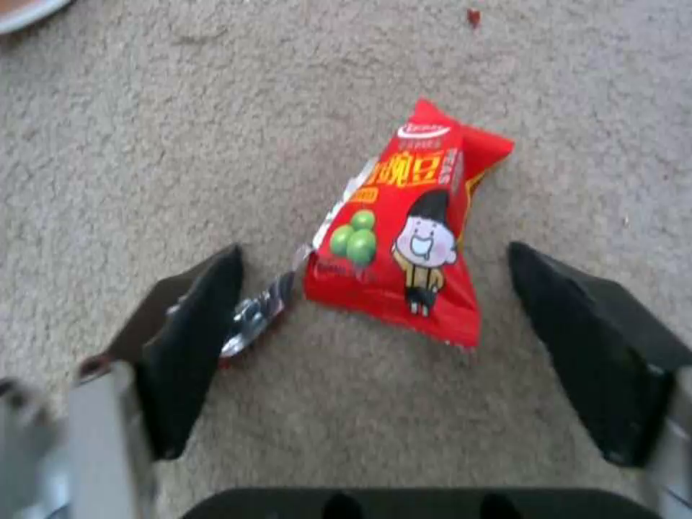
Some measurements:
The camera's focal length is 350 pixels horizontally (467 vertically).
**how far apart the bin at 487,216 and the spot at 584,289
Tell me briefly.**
I can't spot any bin.

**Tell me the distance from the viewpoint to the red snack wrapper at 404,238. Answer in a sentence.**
The z-distance from the camera to the red snack wrapper at 404,238 is 4.1 inches.

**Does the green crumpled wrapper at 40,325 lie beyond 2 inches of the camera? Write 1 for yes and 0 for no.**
I don't see any green crumpled wrapper in this image.

